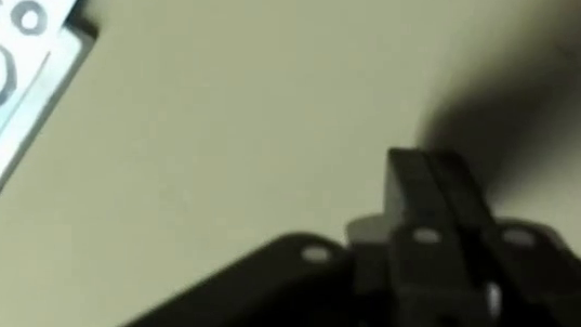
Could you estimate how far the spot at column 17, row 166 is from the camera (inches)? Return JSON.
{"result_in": 8.0}

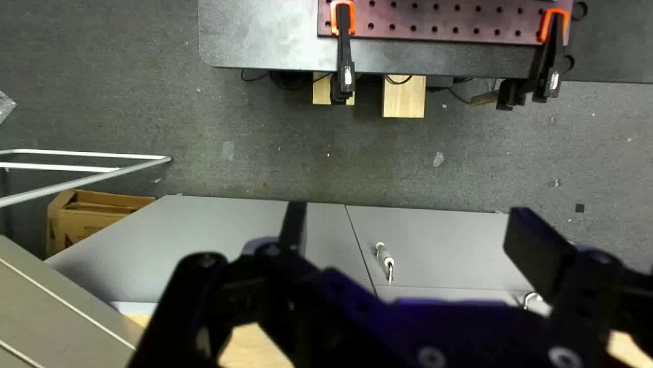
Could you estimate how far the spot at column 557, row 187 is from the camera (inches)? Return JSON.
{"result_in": 50.1}

